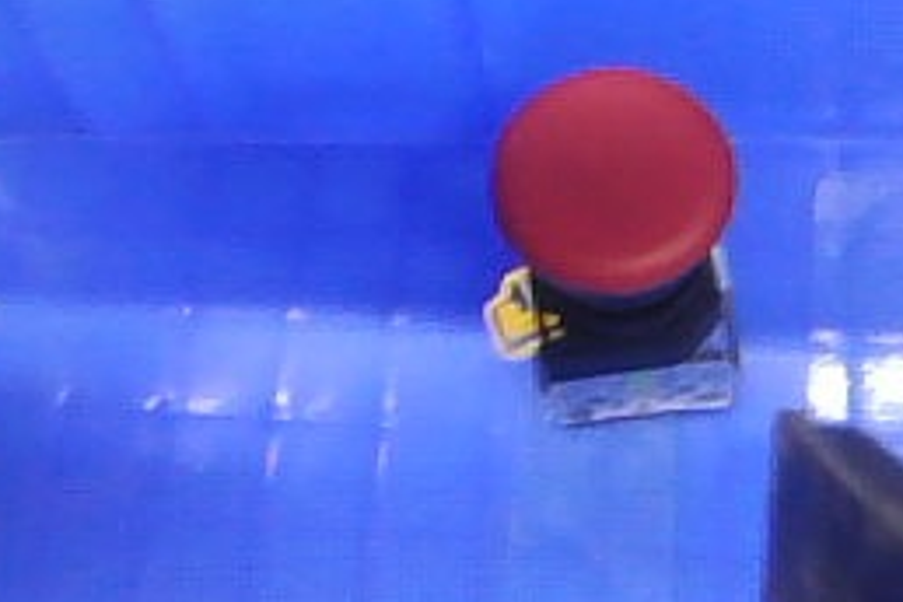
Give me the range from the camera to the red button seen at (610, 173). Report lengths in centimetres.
Somewhere near 26.1 centimetres.
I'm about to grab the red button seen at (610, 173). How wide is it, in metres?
Roughly 0.036 metres.
